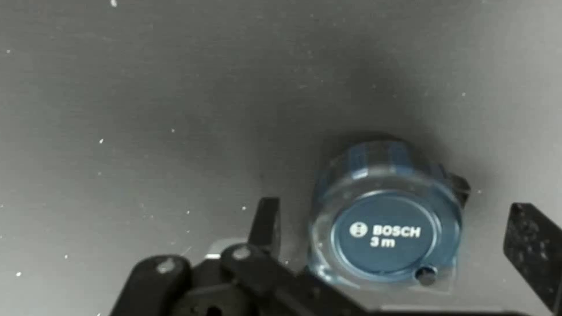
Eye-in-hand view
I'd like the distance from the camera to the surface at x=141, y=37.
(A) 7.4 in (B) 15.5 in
A
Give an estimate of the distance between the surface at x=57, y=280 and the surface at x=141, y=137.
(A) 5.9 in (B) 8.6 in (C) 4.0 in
C
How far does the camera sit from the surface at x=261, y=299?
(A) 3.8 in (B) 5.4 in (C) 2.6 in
A
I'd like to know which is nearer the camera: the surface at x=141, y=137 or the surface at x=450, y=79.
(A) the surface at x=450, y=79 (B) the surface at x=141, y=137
A
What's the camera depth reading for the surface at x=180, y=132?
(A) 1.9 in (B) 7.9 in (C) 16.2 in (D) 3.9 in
B
